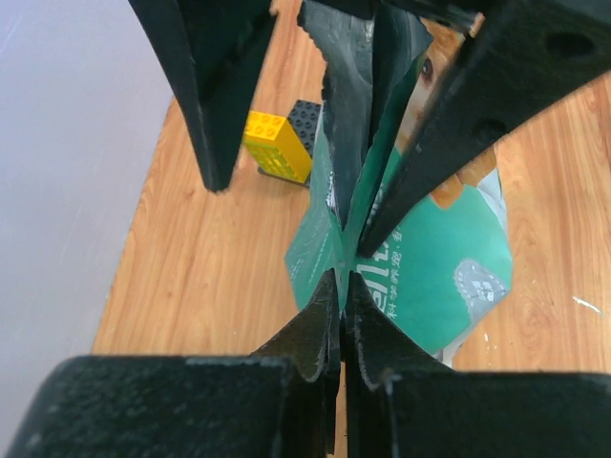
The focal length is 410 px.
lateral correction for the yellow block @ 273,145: left: 3 inches
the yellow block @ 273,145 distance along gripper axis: 12 inches
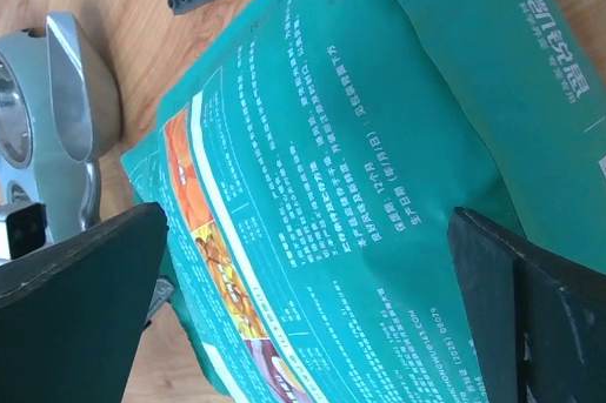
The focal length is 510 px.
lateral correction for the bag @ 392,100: right: 1 inch
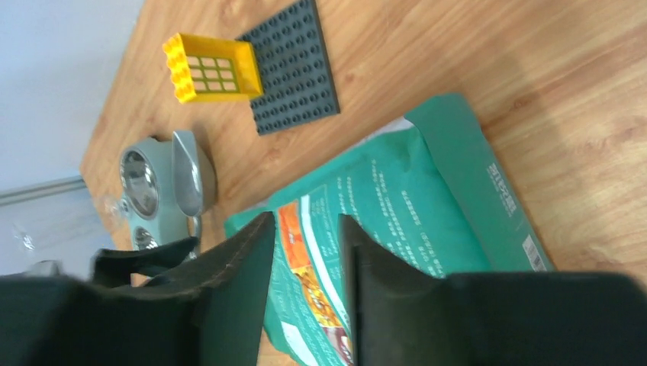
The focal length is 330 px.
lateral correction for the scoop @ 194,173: left: 8 inches
